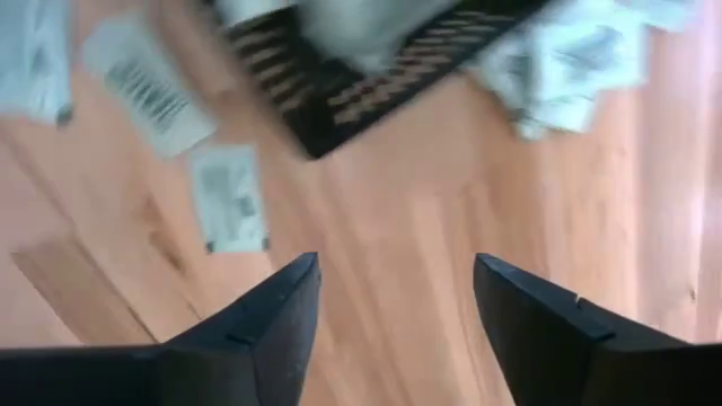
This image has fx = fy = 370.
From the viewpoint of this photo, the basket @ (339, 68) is 6.4 inches away.
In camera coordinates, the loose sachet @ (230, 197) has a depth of 7.9 inches.
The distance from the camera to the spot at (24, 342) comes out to 8.7 inches.
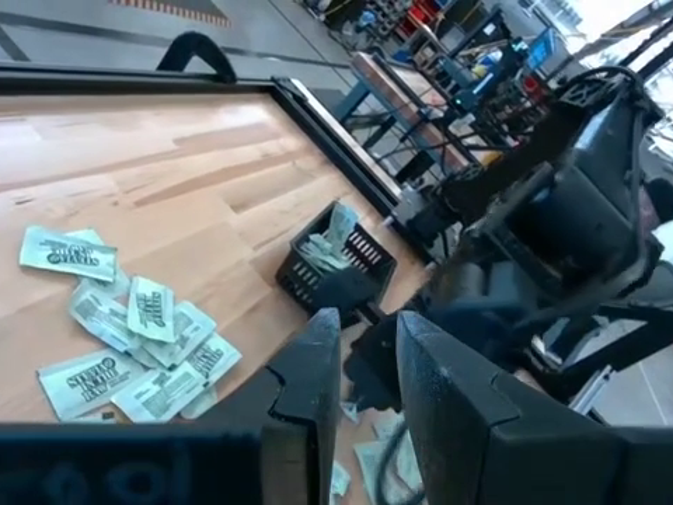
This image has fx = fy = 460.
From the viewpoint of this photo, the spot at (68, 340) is 11.5 inches away.
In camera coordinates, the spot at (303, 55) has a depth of 152.0 inches.
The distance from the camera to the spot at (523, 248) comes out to 11.7 inches.
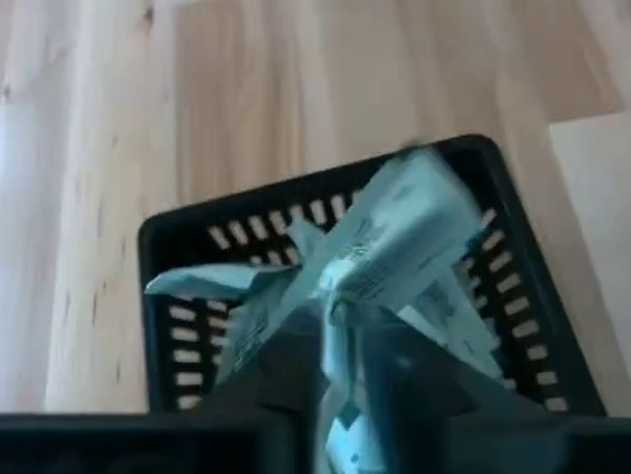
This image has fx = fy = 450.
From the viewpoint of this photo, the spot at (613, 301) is 6.5 inches away.
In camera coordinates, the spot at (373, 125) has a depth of 8.1 inches.
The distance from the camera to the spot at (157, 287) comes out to 5.1 inches.
